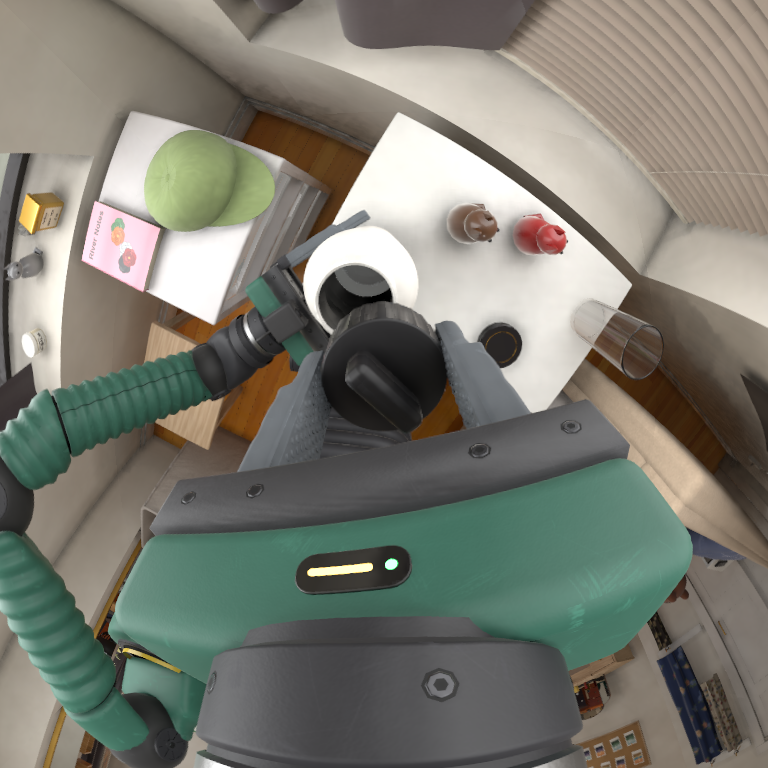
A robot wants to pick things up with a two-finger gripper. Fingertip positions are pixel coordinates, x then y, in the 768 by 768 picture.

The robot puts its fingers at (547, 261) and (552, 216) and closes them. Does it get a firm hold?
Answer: Yes

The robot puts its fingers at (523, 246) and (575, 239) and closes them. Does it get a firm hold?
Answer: Yes

